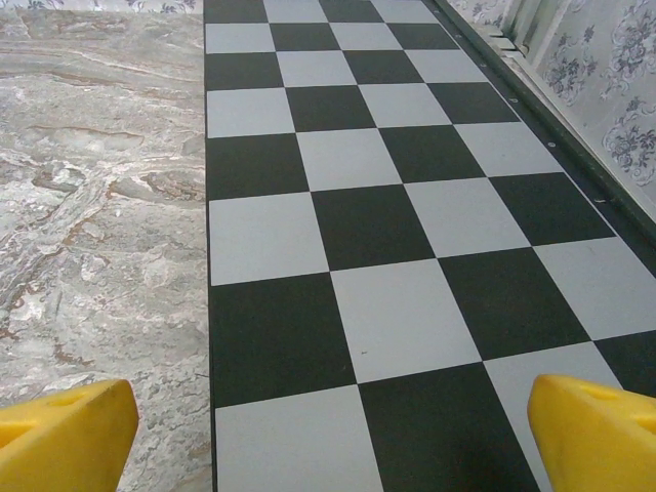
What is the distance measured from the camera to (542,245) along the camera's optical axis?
15.4 centimetres

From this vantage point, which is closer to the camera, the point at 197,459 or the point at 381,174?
the point at 197,459

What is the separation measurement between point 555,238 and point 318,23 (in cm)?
20.5

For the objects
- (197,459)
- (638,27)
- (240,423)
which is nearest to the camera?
(240,423)

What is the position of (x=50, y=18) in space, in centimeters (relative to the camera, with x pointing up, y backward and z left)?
(18.7, -32.6, 22.9)

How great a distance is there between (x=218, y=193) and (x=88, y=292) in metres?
0.074

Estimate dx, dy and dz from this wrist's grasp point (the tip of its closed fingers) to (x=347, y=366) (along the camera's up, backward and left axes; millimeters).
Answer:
(0, -24, -4)

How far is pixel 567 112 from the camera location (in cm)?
40.0

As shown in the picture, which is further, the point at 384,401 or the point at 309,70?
the point at 309,70

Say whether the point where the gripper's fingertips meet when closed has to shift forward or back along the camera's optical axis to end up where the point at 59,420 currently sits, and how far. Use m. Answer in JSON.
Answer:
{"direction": "back", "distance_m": 0.022}

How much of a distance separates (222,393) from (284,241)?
0.057m

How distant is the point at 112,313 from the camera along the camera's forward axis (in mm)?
166

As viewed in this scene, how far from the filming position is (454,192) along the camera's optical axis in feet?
0.554

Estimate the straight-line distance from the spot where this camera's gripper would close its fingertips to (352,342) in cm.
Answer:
3.0

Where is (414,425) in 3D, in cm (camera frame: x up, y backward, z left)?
(-4.9, -10.9, -2.3)

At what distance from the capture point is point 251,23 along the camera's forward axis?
0.842 feet

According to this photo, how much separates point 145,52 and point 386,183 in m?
0.245

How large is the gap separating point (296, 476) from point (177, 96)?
0.822ft

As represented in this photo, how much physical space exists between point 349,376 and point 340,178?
85 millimetres

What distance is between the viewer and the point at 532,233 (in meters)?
0.158

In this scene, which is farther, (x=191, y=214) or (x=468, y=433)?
(x=191, y=214)

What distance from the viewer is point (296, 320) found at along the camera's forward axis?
126 millimetres

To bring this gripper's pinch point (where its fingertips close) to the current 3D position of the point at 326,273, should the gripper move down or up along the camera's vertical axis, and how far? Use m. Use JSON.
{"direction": "up", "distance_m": 0.026}

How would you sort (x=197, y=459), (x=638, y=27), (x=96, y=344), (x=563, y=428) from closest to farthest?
(x=563, y=428), (x=197, y=459), (x=96, y=344), (x=638, y=27)

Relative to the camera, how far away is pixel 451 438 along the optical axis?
10.7 cm

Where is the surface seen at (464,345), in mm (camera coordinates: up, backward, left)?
(-31, -125, -42)

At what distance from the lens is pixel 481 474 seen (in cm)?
10.2
